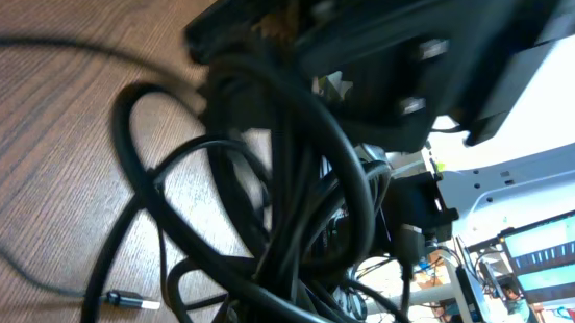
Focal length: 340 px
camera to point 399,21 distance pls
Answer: 9.5 cm
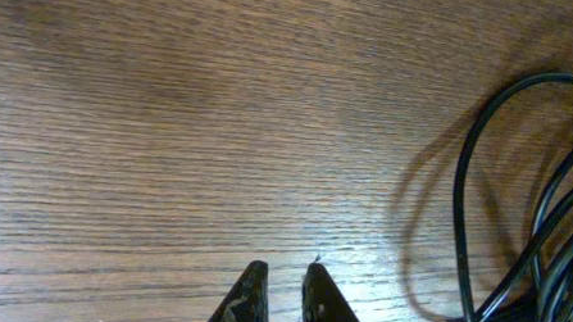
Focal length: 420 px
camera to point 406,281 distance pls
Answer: 16.1 cm
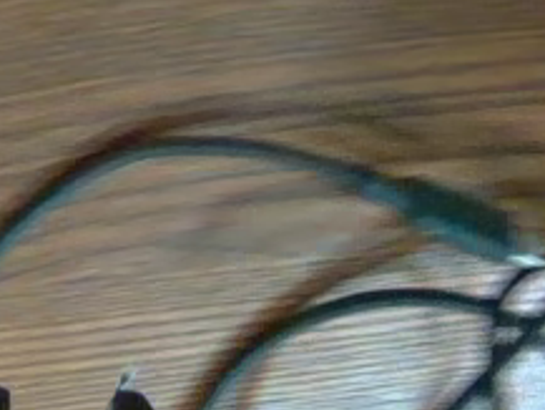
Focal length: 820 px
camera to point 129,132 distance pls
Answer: 16.6 cm
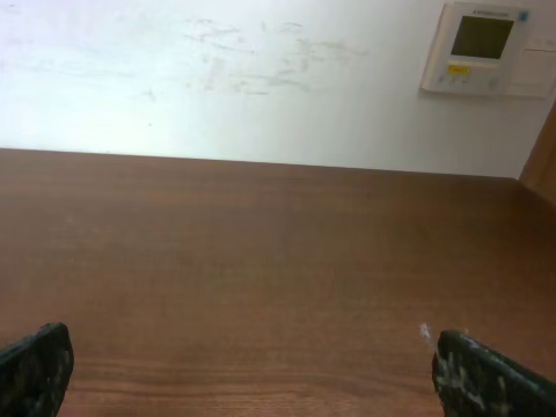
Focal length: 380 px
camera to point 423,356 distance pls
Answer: 31.9 cm
